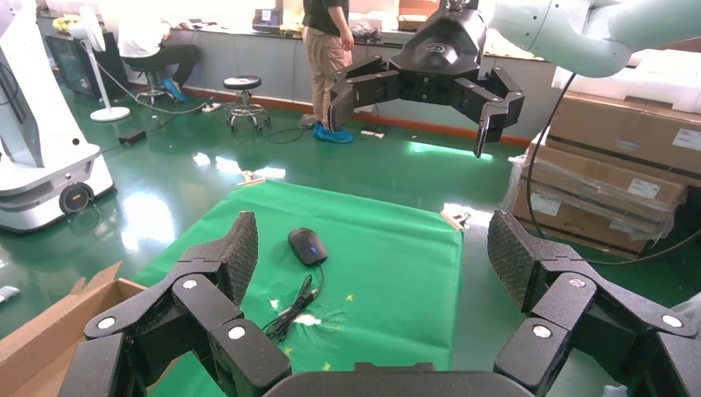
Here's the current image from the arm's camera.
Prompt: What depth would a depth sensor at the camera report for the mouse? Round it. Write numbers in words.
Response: seventy-one centimetres

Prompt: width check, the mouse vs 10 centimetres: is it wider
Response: no

